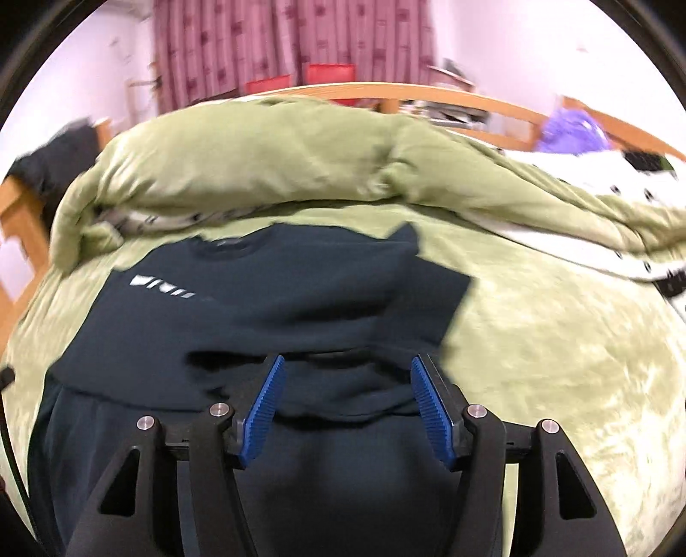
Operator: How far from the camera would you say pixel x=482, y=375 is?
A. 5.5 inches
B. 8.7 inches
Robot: B.
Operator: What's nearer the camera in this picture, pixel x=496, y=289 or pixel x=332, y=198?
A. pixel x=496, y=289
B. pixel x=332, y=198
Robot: A.
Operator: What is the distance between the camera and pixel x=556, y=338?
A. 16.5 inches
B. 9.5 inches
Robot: B.
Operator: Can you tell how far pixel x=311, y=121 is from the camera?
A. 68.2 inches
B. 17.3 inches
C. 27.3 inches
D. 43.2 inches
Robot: B.
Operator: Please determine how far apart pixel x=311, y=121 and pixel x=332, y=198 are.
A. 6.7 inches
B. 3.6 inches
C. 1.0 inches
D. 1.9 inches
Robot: A.
